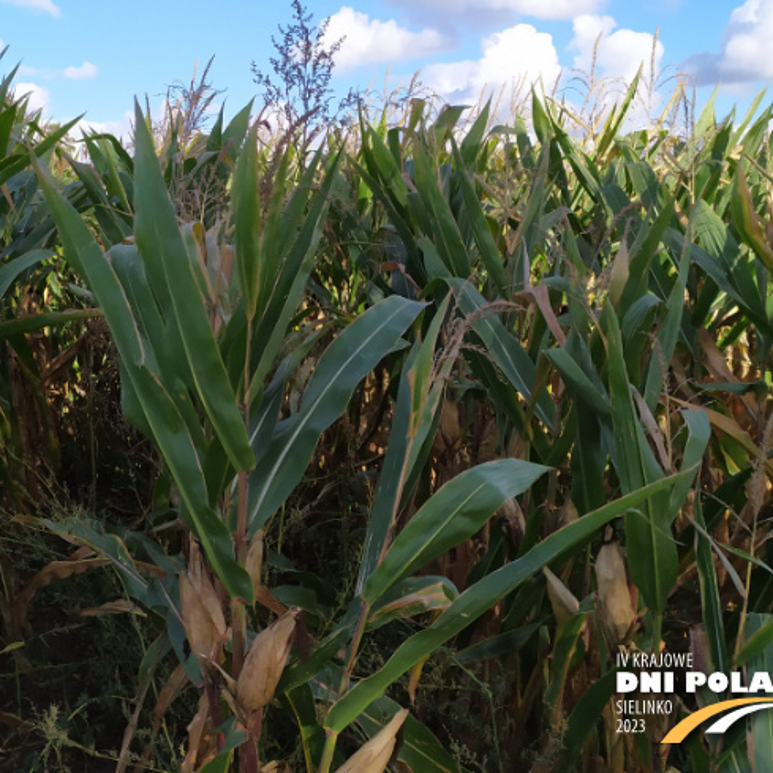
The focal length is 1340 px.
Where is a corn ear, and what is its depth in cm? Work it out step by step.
Pixel: (266, 664)
Endpoints: (245, 710), (288, 612)
Size in the image = sqrt((288 - 245)**2 + (710 - 612)**2) = 107 px
True size ~ 18.2 cm
Distance from the camera = focal length * true size / size in the image = 1340 * 18.2 / 107 = 227.9 cm
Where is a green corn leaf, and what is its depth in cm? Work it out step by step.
Pixel: (150, 391)
Endpoints: (37, 163), (245, 599)
Size in the image = sqrt((245 - 37)**2 + (599 - 163)**2) = 483 px
True size ~ 82.4 cm
Distance from the camera = focal length * true size / size in the image = 1340 * 82.4 / 483 = 228.6 cm
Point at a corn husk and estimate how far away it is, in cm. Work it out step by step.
Pixel: (614, 592)
Endpoints: (607, 531), (620, 642)
Size in the image = sqrt((620 - 607)**2 + (642 - 531)**2) = 112 px
True size ~ 21.0 cm
Distance from the camera = focal length * true size / size in the image = 1340 * 21.0 / 112 = 251.2 cm
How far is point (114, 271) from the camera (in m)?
2.323
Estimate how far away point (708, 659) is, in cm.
249.6
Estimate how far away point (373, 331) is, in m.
2.466
